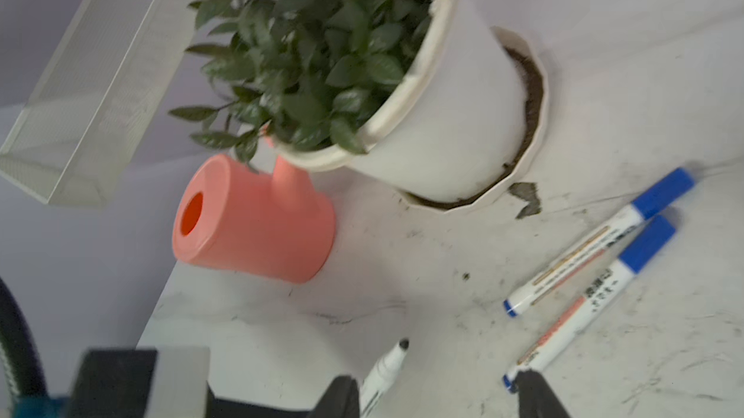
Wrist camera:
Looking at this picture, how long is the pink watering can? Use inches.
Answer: 5.7 inches
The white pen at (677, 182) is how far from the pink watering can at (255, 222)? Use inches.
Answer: 12.7 inches
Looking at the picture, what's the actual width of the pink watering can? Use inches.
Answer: 3.4 inches
